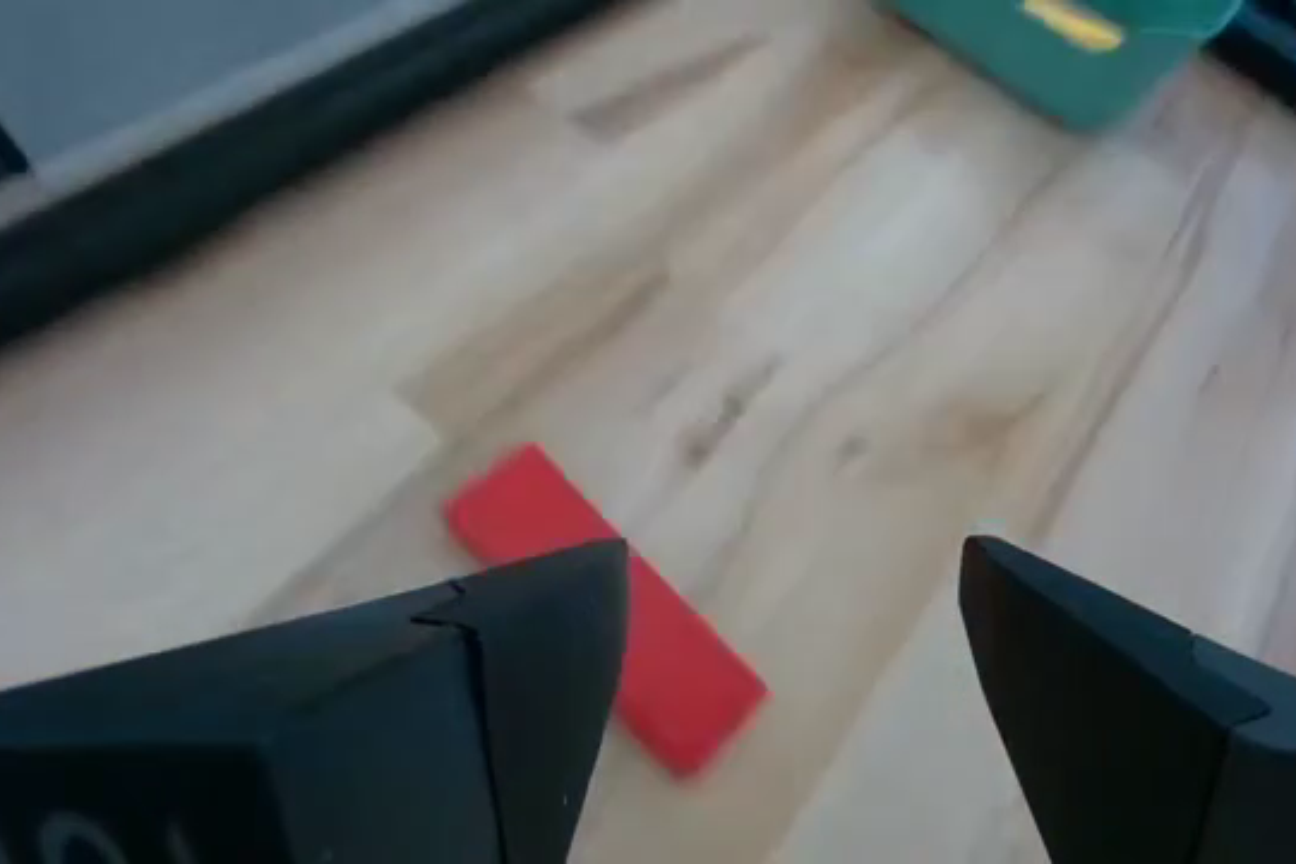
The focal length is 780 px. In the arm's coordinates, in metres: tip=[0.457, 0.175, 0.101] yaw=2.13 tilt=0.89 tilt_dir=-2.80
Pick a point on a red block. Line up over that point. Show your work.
Red block: pixel (517, 514)
Going straight down, the gripper lands at: (676, 699)
Offset right in the image ≈ -0.043 m
Offset up in the image ≈ 0.043 m
Image right, in the arm's axes = (cos(yaw), sin(yaw)) = (cos(2.13), sin(2.13)) = (-0.531, 0.848)
Image up, in the arm's axes = (-sin(yaw), cos(yaw)) = (-0.848, -0.531)
Move = offset right × image right + offset up × image up = -0.043 × (-0.531, 0.848) + 0.043 × (-0.848, -0.531) = (-0.014, -0.059) m
New position = tip + move = (0.457, 0.175) + (-0.014, -0.059) = (0.443, 0.116) m
Distance to move = √((-0.014)² + (-0.059)²) = 0.061 m
Lined up to begin with (within 0.02 m)? 0.061 ≥ 0.02, so no
